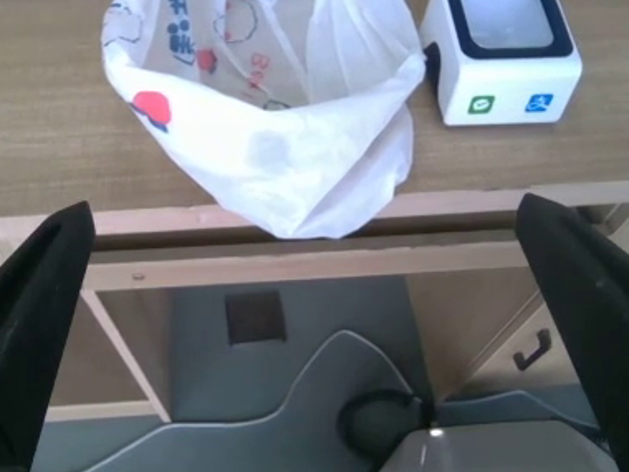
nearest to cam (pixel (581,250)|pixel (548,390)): Pixel (581,250)
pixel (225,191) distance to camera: 344 mm
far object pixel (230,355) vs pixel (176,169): Pixel (230,355)
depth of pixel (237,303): 1113 mm
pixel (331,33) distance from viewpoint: 498 mm
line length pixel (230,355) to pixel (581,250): 993 mm
